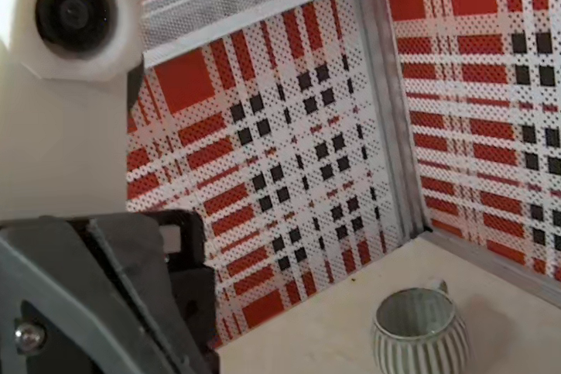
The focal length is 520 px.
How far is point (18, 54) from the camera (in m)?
0.135
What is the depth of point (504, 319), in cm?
62.1
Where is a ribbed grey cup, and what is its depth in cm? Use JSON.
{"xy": [425, 310], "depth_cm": 59.0}
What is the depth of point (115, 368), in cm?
11.4
